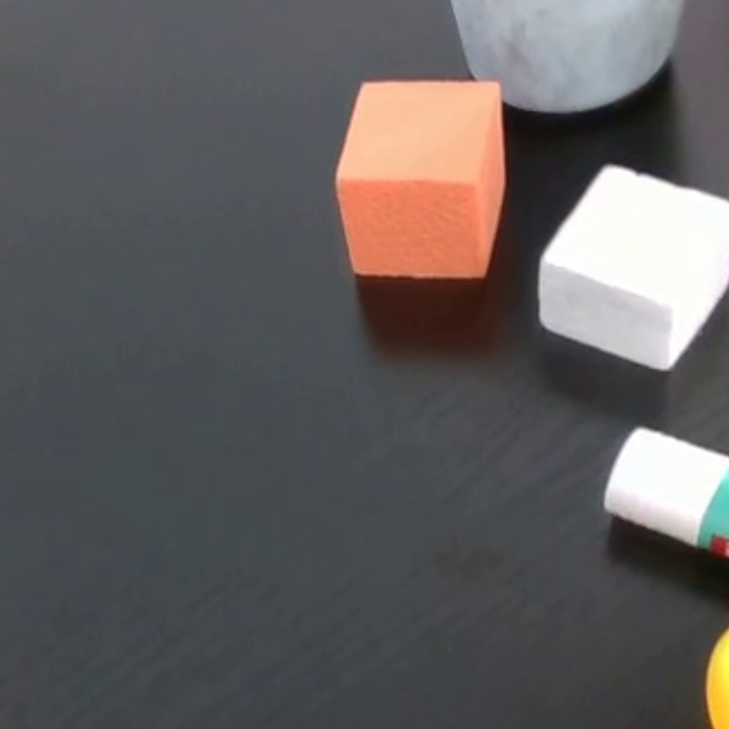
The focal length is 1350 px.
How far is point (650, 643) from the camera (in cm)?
29.6
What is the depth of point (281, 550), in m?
0.34
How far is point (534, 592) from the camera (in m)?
0.31
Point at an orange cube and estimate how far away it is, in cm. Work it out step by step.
Location: (421, 161)
Edge pixels: (420, 83), (420, 276)
Span in pixels = 276 - 83 = 193 px
True span ≈ 5.1 cm
Distance from the camera = focal length · true span / span in pixels = 1350 · 5.1 / 193 = 35.7 cm
